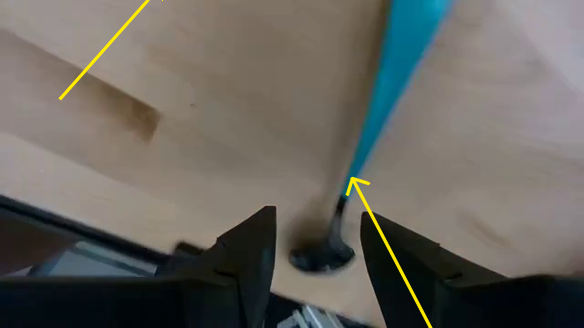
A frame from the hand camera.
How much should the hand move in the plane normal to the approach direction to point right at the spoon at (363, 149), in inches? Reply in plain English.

The lateral and vertical move bringing the gripper in line with the spoon at (363, 149) is 0.7 inches to the right and 0.8 inches up.

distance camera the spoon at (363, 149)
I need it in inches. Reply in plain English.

Relative to the camera, the spoon at (363, 149) sits at a depth of 4.6 inches.

